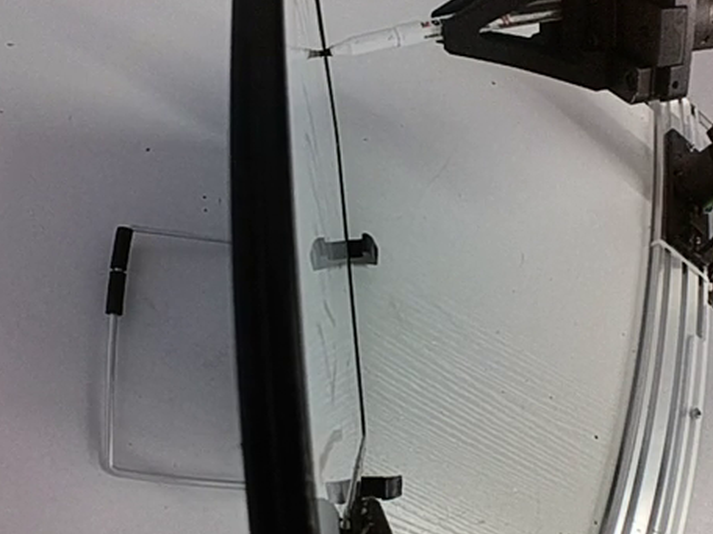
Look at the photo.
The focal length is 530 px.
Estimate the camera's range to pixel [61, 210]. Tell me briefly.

Pixel [61, 210] lies at roughly 12.2 in from the camera.

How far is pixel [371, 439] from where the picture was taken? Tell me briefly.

From the lens, pixel [371, 439] is about 12.8 in away.

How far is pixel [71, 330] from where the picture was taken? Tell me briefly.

Pixel [71, 330] is at a depth of 11.2 in.

